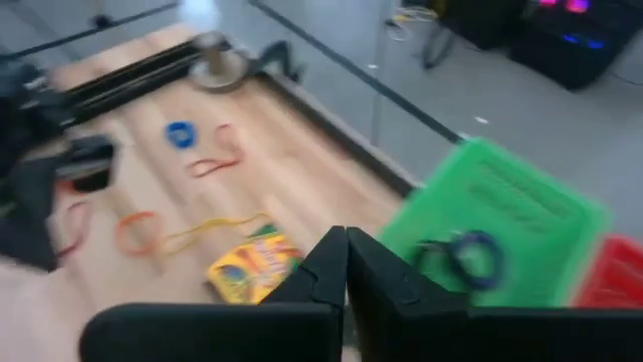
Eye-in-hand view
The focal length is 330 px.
Ranking the point at (x=429, y=122) and the point at (x=347, y=216) by distance from the camera, which comes out farther? Answer in a sentence. -> My answer is the point at (x=429, y=122).
When you look at this picture and think about how far things are from the camera, which would you say is nearer, the point at (x=142, y=230) or the point at (x=306, y=168)? Tell me briefly. -> The point at (x=142, y=230), it seems.
Depth estimate for the point at (x=537, y=154), please. (in m) Roughly is fine. Tell me briefly. -> Approximately 1.62 m.
Which object lies further away from the lens, the point at (x=355, y=49) or the point at (x=38, y=234)? Answer in a sentence. -> The point at (x=355, y=49) is further away.
